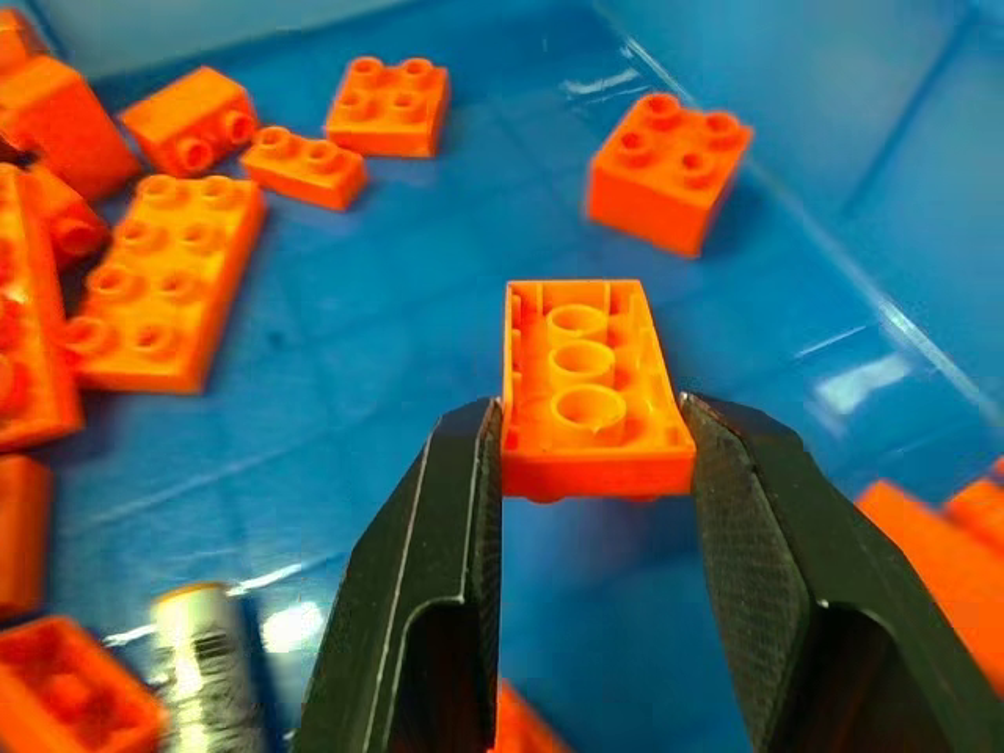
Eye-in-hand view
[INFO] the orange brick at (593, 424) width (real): 0.03 m
